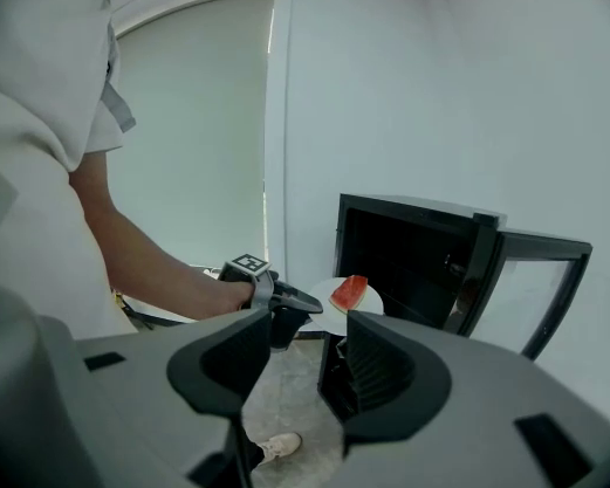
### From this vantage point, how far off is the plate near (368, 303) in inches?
about 13.3 in

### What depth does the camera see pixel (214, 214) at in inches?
about 43.0 in

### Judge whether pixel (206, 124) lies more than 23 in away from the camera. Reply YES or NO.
YES

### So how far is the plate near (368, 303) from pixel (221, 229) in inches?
about 42.1 in

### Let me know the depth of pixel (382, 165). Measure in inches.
about 31.9 in

